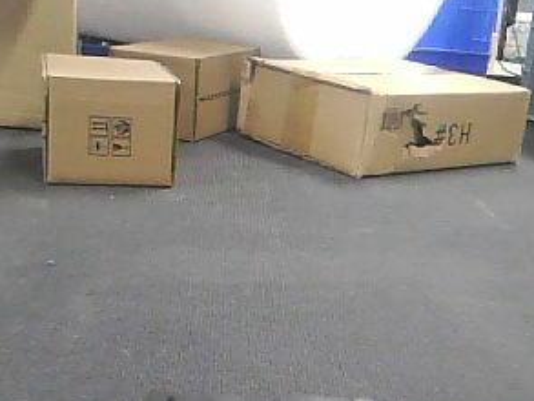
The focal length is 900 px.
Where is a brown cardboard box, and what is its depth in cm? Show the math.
Position in the image: (108, 106)
Edge pixels: (47, 119), (174, 121)
Size in the image = sqrt((174 - 47)^2 + (121 - 119)^2) = 127 px
True size: about 10.8 cm
Distance = focal length * true size / size in the image = 900 * 10.8 / 127 = 76.5 cm
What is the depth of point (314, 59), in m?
1.13
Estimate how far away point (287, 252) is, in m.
0.66
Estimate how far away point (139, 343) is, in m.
0.50
